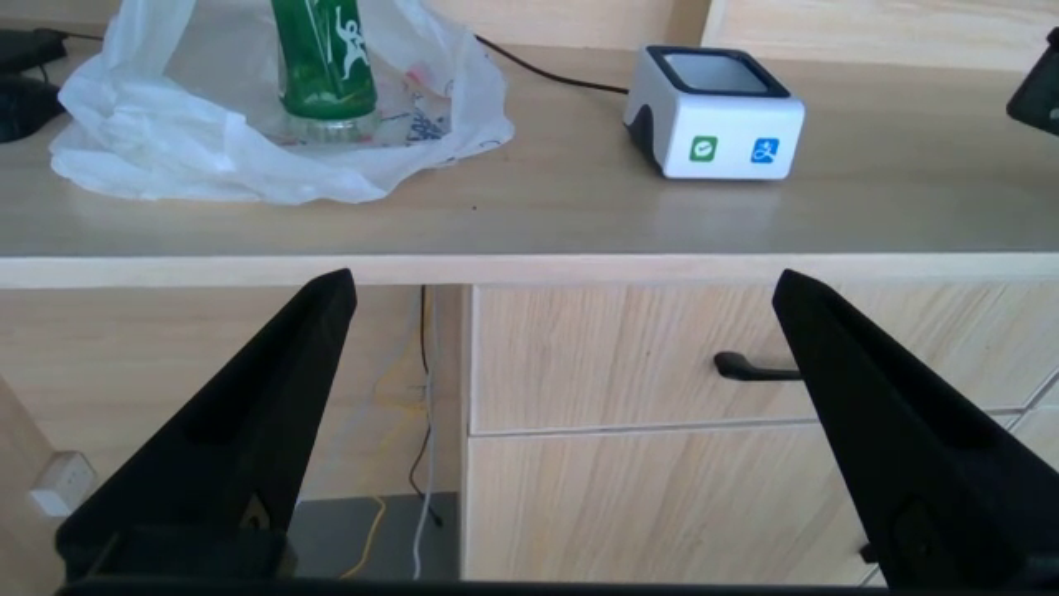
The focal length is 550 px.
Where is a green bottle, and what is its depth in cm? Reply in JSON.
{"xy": [328, 96], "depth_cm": 37.8}
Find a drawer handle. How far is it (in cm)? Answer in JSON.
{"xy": [733, 365], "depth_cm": 36.7}
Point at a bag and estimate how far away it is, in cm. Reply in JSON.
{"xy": [177, 133], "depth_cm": 26.1}
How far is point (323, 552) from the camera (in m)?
1.044
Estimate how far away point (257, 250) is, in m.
0.284
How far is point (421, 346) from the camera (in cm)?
89.2
